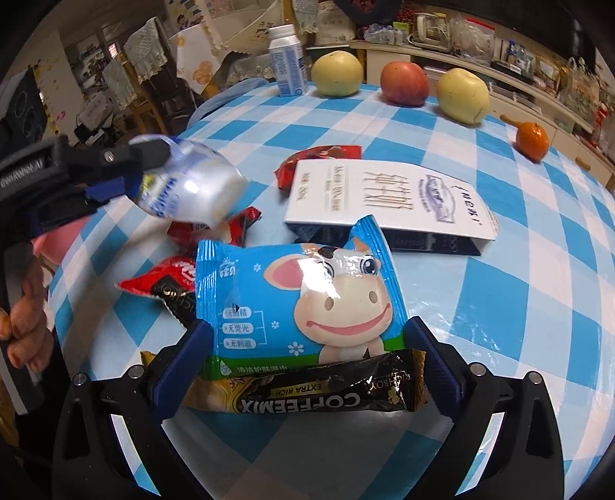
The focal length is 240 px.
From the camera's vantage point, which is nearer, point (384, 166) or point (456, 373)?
point (456, 373)

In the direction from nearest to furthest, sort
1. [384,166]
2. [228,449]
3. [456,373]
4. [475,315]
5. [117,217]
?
[456,373]
[228,449]
[475,315]
[384,166]
[117,217]

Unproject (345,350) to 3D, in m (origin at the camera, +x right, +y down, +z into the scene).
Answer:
(0.016, 0.041, 0.096)

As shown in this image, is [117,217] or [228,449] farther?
[117,217]

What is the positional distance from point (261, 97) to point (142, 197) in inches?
14.31

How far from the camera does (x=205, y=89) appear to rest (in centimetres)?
102.5

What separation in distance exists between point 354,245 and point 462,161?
0.173 m

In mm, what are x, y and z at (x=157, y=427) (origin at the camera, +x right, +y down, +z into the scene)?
(-41, 47, 41)

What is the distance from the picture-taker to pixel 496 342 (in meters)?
0.099

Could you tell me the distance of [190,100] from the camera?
1.088 metres

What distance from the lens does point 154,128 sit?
1.608 m

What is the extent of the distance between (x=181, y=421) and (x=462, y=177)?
285 mm

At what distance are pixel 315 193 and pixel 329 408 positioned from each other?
0.115m

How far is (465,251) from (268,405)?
0.148 meters

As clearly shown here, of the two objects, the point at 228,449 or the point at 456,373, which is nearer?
the point at 456,373

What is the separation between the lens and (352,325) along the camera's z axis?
3.85 inches

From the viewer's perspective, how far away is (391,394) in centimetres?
8.2

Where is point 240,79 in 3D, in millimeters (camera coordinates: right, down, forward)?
(-435, -1110, 1147)

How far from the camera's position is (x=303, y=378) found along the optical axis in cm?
9.2

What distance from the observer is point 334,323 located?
0.098m

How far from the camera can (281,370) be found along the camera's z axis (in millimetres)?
96

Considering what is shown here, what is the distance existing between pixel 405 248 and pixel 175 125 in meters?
1.873

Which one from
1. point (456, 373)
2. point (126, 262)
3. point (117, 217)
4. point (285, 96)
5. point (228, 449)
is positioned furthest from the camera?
point (285, 96)
